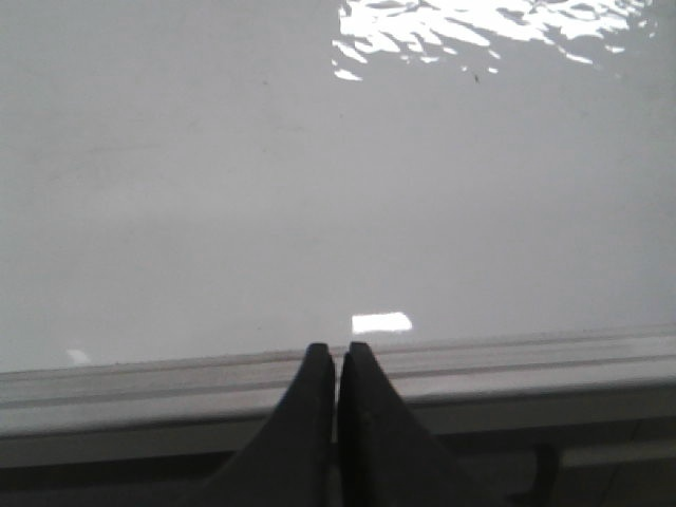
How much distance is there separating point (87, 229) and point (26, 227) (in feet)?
0.067

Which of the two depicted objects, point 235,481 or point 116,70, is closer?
point 235,481

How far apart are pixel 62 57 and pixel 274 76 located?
0.248 ft

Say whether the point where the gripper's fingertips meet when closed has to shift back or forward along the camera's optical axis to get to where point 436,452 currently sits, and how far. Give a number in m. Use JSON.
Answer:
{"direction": "back", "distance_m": 0.042}

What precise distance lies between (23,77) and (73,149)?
1.24 inches

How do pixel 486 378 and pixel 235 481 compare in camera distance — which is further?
pixel 486 378

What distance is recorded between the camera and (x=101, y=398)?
6.69 inches

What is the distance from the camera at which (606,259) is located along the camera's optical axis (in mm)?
191

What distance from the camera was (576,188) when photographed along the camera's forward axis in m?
0.193

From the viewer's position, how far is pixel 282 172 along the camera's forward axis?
18.9cm

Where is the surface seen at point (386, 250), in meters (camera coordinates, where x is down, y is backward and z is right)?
(0.007, -0.188, 0.017)

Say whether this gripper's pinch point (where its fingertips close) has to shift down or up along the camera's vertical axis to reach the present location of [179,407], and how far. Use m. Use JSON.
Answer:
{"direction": "down", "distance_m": 0.022}

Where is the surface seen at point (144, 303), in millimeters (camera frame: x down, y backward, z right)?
(25, -182, -68)

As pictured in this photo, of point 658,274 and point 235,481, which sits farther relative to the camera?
point 658,274

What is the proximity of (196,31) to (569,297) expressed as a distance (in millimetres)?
166

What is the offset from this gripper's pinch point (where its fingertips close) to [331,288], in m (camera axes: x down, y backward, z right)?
(-0.013, -0.069, -0.002)

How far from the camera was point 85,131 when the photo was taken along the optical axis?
187 mm

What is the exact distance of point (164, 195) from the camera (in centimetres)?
18.6

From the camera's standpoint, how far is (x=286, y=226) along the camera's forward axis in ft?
0.614

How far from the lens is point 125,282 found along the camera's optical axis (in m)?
0.182

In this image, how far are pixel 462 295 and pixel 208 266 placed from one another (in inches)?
3.58

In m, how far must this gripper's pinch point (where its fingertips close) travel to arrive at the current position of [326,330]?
0.069

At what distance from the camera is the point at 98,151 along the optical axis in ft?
0.612

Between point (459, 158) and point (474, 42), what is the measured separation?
0.147 ft

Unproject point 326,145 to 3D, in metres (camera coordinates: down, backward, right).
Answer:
(-0.032, -0.191, -0.004)
